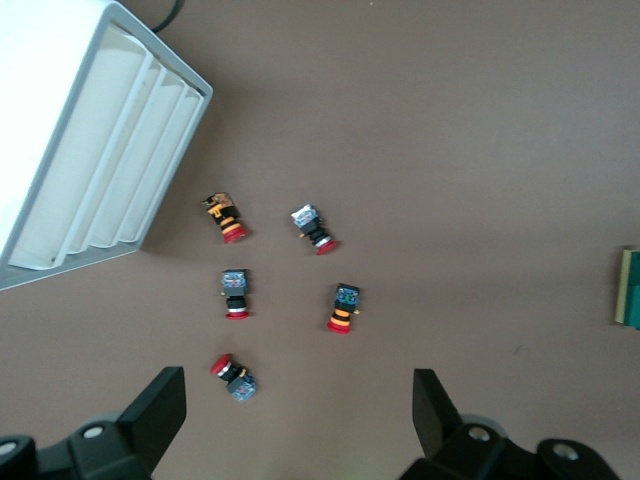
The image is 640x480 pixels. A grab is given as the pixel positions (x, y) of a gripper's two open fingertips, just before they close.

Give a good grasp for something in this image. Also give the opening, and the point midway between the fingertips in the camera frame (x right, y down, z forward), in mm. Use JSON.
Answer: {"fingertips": [[222, 385], [249, 365]], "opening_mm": 59, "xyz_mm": [-146, 220, 649]}

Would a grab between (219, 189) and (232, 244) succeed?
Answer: Yes

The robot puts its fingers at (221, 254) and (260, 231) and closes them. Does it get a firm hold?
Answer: No

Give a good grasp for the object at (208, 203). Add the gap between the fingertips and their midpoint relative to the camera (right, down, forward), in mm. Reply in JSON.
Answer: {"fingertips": [[213, 224], [242, 208]], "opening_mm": 54, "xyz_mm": [-151, -44, 615]}

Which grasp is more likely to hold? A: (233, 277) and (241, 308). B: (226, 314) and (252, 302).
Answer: B

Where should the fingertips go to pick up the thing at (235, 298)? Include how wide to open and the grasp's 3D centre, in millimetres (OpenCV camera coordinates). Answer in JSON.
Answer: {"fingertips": [[221, 292], [253, 293]], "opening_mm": 53, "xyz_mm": [-139, 79, 631]}

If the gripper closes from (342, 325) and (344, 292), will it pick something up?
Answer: No

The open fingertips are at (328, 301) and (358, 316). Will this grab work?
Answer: Yes

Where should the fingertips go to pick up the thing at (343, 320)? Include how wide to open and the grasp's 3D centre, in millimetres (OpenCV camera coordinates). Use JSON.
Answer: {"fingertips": [[327, 303], [362, 312]], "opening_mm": 58, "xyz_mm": [36, 104, 633]}

